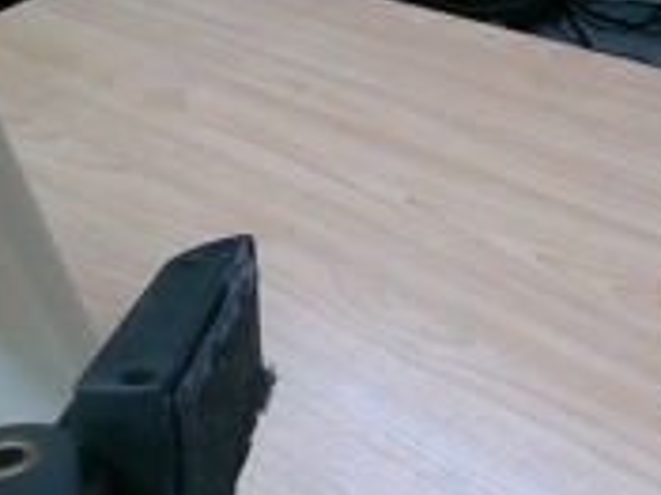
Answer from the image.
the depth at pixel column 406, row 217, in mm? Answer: 401 mm.
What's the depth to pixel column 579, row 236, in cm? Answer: 37.5 cm.
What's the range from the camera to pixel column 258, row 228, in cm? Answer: 41.0 cm.
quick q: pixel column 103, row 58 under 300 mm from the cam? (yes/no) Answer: No.
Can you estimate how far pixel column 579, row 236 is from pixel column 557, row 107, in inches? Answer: 4.4 in.
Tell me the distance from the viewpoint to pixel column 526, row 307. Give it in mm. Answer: 345 mm.
